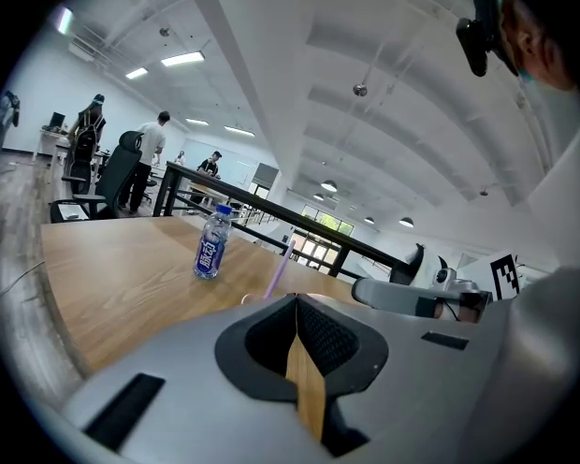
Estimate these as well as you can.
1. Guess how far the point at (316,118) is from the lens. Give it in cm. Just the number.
319.1
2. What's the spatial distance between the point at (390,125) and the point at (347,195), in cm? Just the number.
412.7
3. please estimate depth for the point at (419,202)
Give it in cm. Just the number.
433.3
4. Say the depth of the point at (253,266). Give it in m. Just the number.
0.584
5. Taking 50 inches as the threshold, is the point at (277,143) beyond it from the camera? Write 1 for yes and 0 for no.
1
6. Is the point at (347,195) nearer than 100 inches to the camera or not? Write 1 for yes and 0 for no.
0
